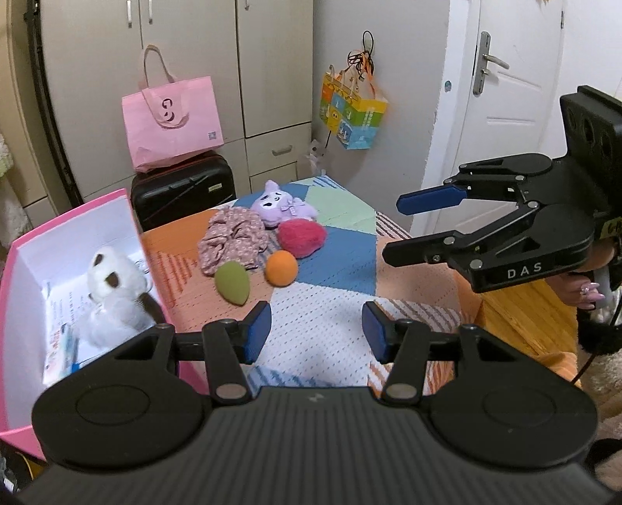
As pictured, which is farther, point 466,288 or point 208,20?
point 208,20

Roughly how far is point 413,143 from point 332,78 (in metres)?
0.372

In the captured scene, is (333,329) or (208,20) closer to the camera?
(333,329)

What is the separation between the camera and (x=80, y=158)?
0.736 metres

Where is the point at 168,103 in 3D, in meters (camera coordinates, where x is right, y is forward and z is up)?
(-0.472, 0.784, 0.444)

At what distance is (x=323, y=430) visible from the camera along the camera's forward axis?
1.88 inches

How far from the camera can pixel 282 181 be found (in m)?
1.398

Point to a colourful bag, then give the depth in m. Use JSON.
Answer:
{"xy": [352, 116], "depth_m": 0.895}

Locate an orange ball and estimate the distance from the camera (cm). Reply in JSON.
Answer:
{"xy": [281, 267], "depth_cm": 34.7}

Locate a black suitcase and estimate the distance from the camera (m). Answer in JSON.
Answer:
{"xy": [182, 190], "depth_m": 0.855}

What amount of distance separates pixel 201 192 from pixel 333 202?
563 millimetres

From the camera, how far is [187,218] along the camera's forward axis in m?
0.467

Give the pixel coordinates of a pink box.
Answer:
[15,248]

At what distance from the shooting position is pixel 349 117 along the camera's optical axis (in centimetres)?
91.2

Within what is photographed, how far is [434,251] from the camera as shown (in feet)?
0.544

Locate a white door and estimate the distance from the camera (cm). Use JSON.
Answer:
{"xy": [517, 97], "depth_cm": 85.6}

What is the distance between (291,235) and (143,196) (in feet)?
2.194

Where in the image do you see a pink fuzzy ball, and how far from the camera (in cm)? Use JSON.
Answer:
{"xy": [303, 238], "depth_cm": 38.1}

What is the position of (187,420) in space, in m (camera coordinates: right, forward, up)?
(-0.027, 0.048, -0.038)

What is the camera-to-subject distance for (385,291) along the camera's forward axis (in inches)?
14.10

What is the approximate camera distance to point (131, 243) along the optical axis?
0.375 m

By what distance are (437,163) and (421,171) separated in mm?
65

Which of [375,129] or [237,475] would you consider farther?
[375,129]
